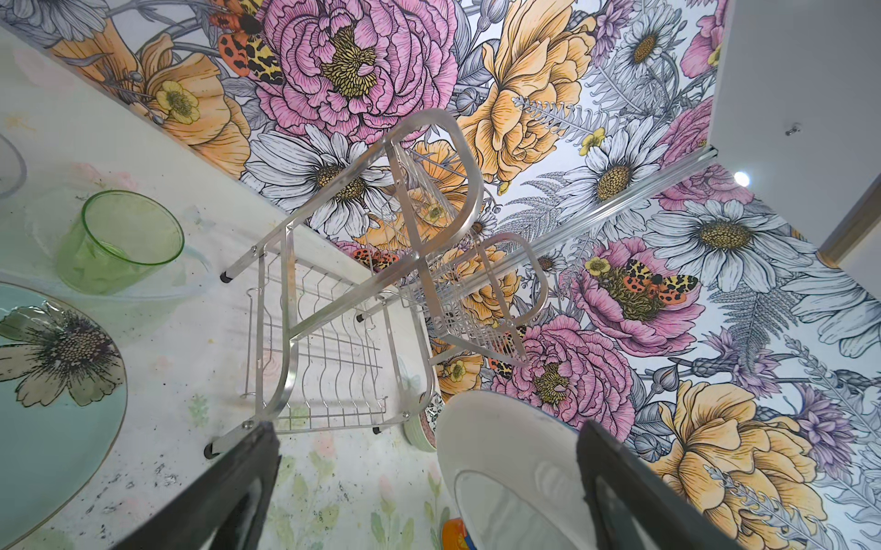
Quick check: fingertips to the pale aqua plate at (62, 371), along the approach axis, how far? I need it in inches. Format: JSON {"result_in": 6.0}
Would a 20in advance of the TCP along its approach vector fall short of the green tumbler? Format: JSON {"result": false}
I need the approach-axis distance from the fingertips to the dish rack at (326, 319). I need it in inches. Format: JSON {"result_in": 8.4}
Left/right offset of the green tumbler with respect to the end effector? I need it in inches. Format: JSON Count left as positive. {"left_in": 12.0}
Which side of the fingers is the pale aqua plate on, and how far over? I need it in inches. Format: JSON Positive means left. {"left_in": 13.0}
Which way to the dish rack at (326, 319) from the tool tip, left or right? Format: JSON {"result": "left"}
